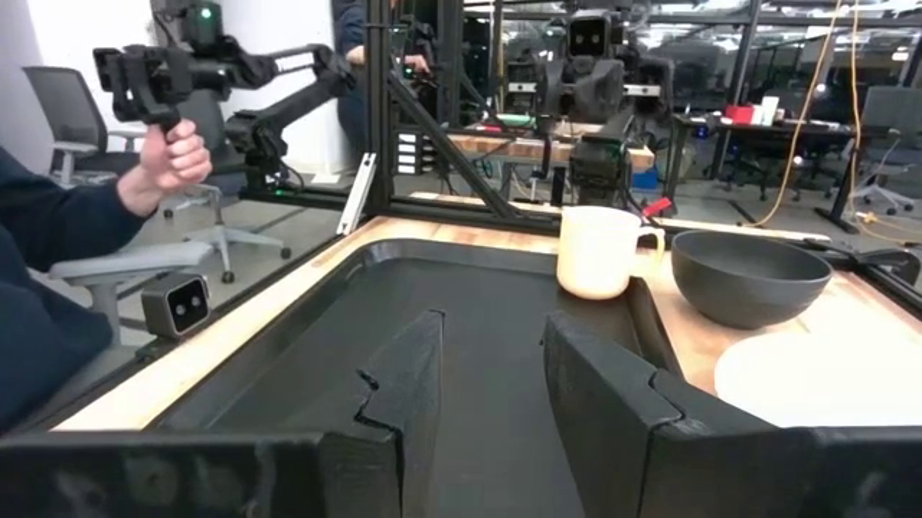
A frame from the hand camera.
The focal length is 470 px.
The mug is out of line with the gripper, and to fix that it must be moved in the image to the left.
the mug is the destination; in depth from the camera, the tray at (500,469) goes farther
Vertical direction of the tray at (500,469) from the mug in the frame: down
